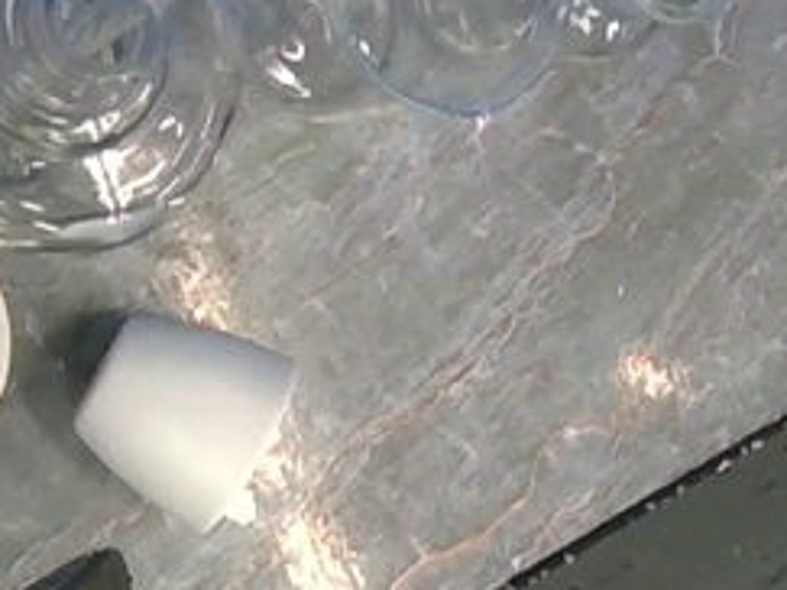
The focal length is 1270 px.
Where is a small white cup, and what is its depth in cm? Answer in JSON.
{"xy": [182, 406], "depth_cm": 27.4}
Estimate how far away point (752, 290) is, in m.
0.396
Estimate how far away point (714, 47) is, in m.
0.375
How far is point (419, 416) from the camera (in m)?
0.343
